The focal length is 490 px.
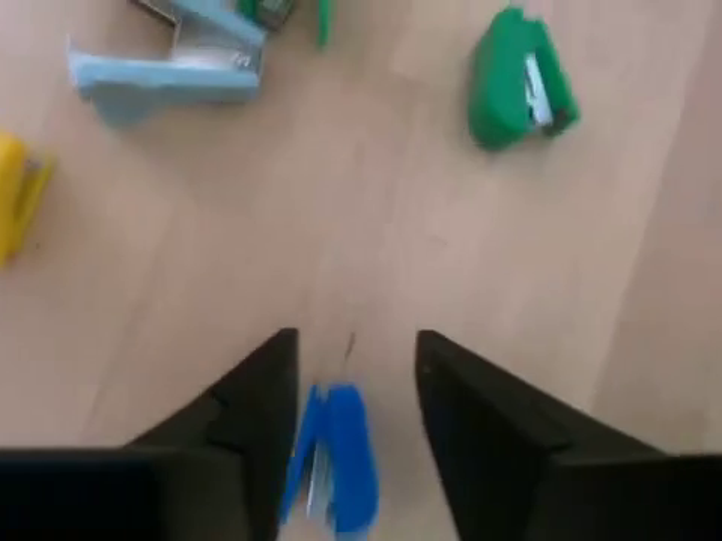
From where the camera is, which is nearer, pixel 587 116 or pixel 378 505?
pixel 378 505

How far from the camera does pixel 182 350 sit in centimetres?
14.2

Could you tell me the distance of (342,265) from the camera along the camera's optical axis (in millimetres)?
150

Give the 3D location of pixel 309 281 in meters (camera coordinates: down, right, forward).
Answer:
(0.003, -0.016, 0.148)

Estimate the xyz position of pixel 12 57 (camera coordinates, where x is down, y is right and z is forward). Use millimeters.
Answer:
(-69, -113, 147)

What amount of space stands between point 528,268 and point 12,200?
15.3 centimetres

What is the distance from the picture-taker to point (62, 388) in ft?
0.450

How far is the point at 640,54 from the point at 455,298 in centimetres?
10.2

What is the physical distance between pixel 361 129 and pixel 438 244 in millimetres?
43

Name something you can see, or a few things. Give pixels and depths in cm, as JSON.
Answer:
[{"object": "light-blue stapler remover", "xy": [170, 68], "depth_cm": 13.1}, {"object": "small blue stapler", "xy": [333, 477], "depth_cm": 13.4}, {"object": "small green stapler", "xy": [522, 96], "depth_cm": 14.4}]

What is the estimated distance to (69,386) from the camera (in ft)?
0.451

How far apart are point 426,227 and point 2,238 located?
0.124 metres

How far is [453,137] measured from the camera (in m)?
0.158

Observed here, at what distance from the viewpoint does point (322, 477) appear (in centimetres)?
13.9

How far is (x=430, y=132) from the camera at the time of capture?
157 millimetres

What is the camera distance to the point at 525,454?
6.3 centimetres

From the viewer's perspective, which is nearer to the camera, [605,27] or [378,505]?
[378,505]
